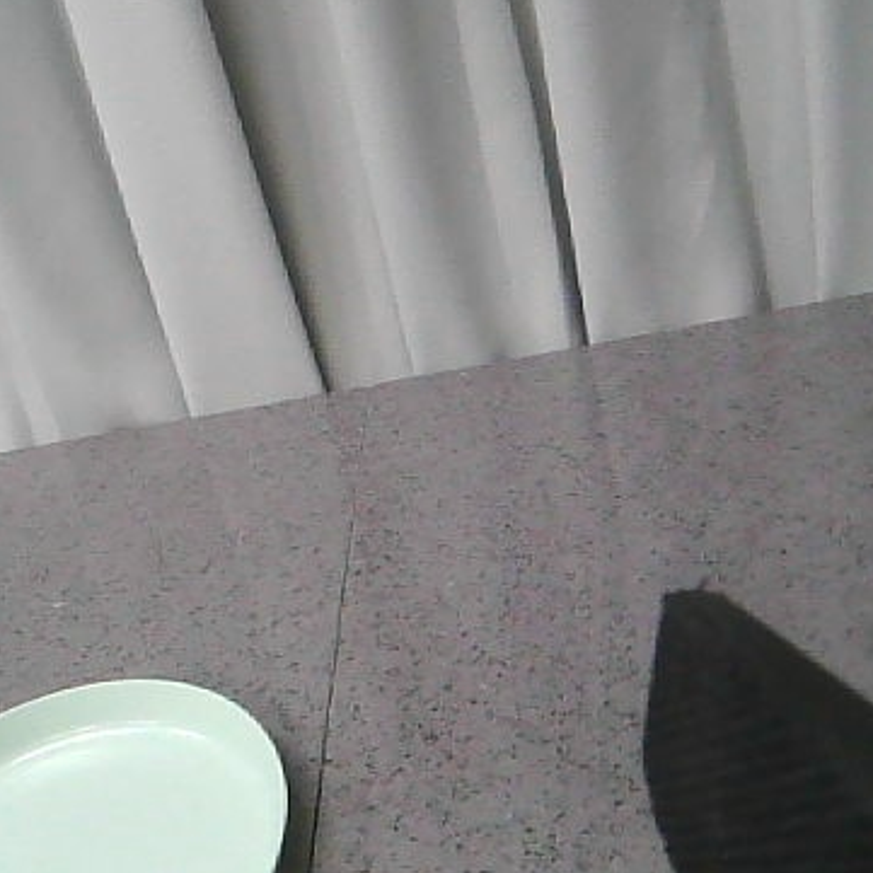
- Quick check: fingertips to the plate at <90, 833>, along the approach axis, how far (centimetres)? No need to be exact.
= 27
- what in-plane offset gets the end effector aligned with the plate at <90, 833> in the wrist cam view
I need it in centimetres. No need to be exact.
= left: 8 and down: 26
